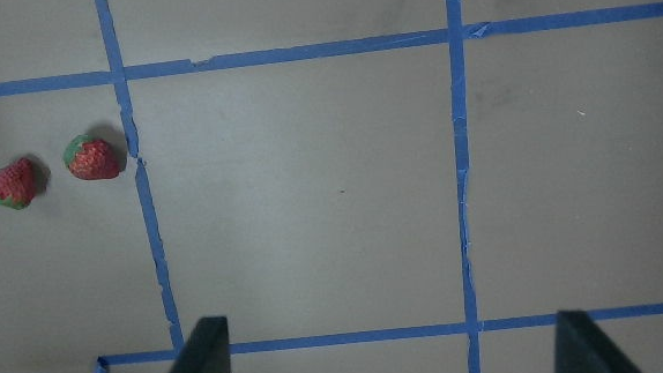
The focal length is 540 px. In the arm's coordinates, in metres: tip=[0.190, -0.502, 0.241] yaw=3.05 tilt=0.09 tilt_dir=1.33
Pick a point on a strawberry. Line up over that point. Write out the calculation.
Strawberry: at (12, 188)
Going straight down, the gripper lands at: (372, 148)
Gap right in the picture ~ -0.257 m
Gap up in the picture ~ -0.019 m
Picture right, in the arm's axes = (cos(yaw), sin(yaw)) = (cos(3.05), sin(3.05)) = (-0.996, 0.091)
Picture up, in the arm's axes = (-sin(yaw), cos(yaw)) = (-0.091, -0.996)
Move = gap right * picture right + gap up * picture up = -0.257 * (-0.996, 0.091) + (-0.019) * (-0.091, -0.996) = (0.258, -0.004) m
Target = tip + move = (0.190, -0.502) + (0.258, -0.004) = (0.448, -0.506) m
Length of the move = sqrt(0.258**2 + (-0.004)**2) = 0.258 m
Already lined up (within 0.02 m)? 0.258 >= 0.02, so no
